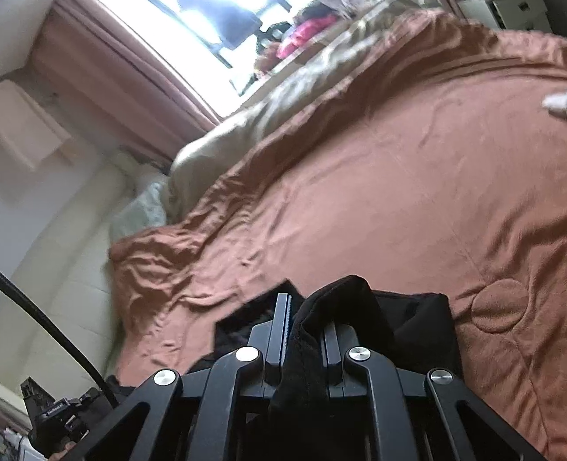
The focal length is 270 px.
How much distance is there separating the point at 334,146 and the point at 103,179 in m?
1.618

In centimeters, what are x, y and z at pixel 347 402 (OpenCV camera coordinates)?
(1.8, 5.0, 6.7)

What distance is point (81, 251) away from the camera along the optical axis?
3.846ft

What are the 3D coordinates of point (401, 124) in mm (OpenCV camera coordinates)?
(218, -200, 455)

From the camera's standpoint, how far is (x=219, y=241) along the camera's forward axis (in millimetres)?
781

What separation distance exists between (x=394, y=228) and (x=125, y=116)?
1.806 m

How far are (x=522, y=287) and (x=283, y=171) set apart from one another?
64.5cm

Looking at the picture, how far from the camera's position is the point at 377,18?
0.702 m

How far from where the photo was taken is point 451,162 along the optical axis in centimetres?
30.3

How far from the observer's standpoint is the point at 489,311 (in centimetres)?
16.8

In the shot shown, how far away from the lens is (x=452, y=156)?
1.008ft

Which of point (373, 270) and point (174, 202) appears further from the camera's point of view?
point (174, 202)

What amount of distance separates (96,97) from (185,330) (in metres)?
1.716

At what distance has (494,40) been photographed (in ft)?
1.168

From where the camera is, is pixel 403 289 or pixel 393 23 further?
pixel 393 23

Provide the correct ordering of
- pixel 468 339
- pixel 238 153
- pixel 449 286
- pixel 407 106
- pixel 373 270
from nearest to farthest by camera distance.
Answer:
pixel 468 339 → pixel 449 286 → pixel 373 270 → pixel 407 106 → pixel 238 153

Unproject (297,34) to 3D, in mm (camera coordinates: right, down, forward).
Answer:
(60, -1170, 1331)

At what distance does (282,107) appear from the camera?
0.920 meters

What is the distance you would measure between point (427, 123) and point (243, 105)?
1.446 m

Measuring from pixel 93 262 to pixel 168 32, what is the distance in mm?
1808

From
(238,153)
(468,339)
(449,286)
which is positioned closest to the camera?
(468,339)

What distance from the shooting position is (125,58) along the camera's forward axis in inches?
47.50
